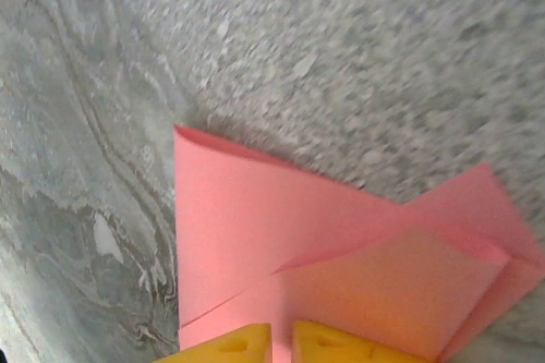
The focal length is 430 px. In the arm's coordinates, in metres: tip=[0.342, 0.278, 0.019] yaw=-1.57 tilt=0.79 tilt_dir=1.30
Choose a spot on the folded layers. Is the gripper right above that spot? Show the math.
Folded layers: at (258, 224)
Spot straight below the gripper: (290, 339)
Offset right in the picture ≈ -0.007 m
Offset up in the picture ≈ 0.025 m
Picture right, in the arm's axes = (cos(yaw), sin(yaw)) = (cos(-1.57), sin(-1.57)) = (0.001, -1.000)
Picture up, in the arm's axes = (-sin(yaw), cos(yaw)) = (1.000, 0.001)
Move = offset right · picture right + offset up · picture up = -0.007 · (0.001, -1.000) + 0.025 · (1.000, 0.001) = (0.025, 0.007) m
Goal = tip + move = (0.342, 0.278) + (0.025, 0.007) = (0.367, 0.285) m
Length of the move = √(0.025² + 0.007²) = 0.026 m
Lined up (within 0.02 m)? 0.026 ≥ 0.02, so no
